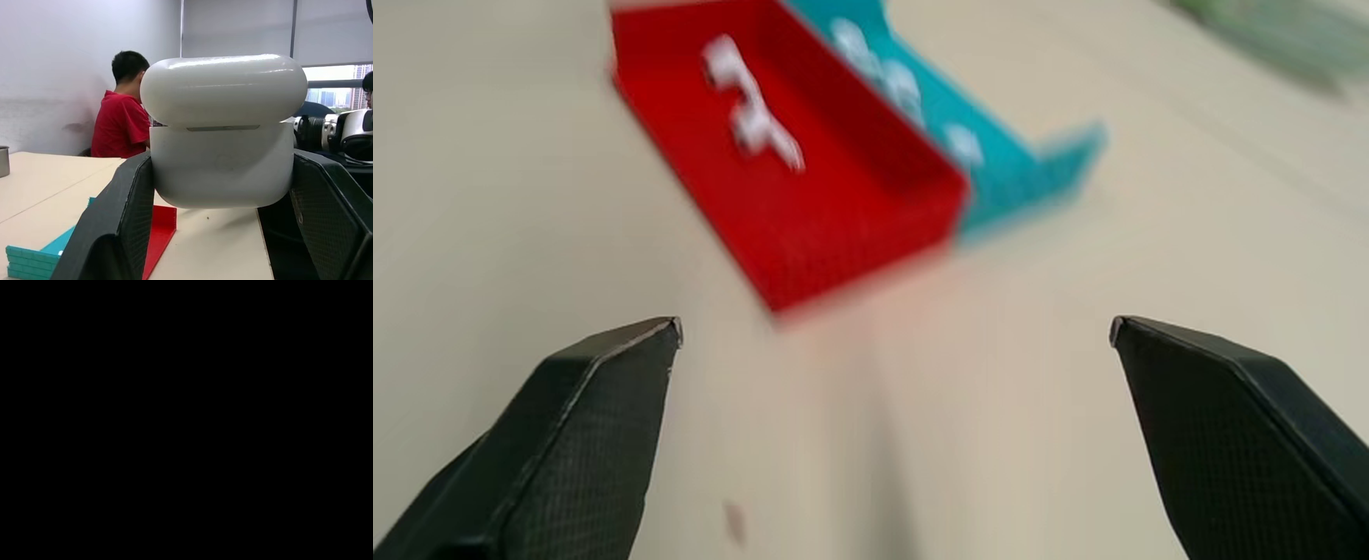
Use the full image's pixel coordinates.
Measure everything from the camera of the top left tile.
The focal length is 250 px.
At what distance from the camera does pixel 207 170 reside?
0.086 meters

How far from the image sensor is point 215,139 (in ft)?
0.277

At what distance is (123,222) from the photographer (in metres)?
0.061

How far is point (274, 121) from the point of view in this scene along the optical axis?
80 mm

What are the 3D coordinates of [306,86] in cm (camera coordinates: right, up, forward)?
(3.7, 1.6, 7.6)

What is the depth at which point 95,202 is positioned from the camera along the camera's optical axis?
6.6cm

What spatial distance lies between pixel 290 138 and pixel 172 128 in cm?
4.1

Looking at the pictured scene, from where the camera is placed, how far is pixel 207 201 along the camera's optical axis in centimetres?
8.8

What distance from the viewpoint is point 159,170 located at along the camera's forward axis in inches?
3.52

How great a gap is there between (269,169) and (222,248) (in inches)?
11.32

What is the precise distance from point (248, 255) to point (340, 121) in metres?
0.241

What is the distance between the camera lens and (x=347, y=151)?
0.349 m

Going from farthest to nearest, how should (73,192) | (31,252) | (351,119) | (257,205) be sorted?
(73,192) > (351,119) > (31,252) > (257,205)

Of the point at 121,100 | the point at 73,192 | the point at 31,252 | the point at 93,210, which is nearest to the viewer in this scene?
the point at 93,210

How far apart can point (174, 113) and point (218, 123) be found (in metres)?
0.014

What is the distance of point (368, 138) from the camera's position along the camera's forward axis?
1.060ft

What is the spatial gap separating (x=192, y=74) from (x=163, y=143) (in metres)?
0.026

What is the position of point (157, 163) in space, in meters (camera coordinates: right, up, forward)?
(-0.010, -0.008, 0.090)

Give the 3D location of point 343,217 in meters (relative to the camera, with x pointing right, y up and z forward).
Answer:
(0.039, -0.020, 0.061)

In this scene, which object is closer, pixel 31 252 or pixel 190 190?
pixel 190 190

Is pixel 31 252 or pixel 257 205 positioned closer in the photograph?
pixel 257 205

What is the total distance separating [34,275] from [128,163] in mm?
262

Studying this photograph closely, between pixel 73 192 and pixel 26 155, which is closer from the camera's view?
pixel 73 192
